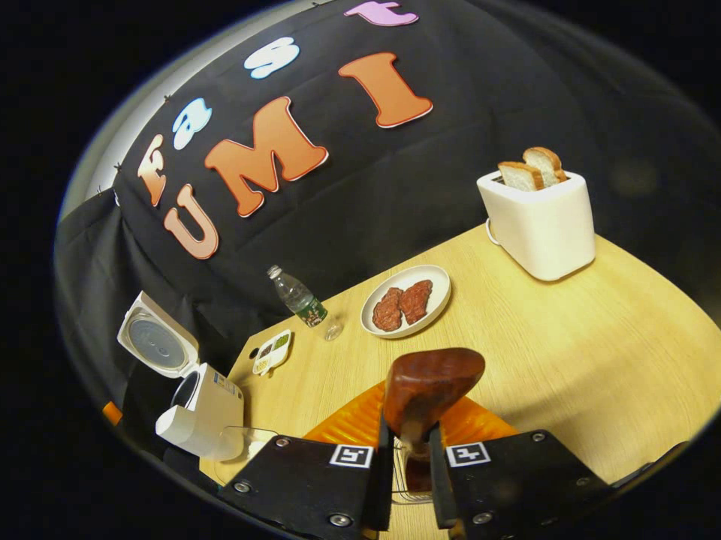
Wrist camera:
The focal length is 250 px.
At what distance from the camera does the surface at [539, 126] appear?
1: 156cm 2: 100cm 3: 41cm 4: 64cm

3

What depth does the camera see the surface at [294, 198] at?
1: 103cm 2: 66cm

2

Tell me how far it is between the surface at [566, 223] and the surface at [321, 429].
1: 21cm 2: 34cm

2

If I'm looking through this camera, how far away is the surface at [349, 382]?
1: 17cm 2: 8cm 3: 83cm 4: 38cm

4

Length of the straight line joining the surface at [294, 198] and the surface at [349, 382]?
1: 56cm 2: 103cm 3: 192cm

1

If I'm looking through this camera, how far away is the surface at [566, 223]?
1: 22cm 2: 10cm 3: 5cm

1

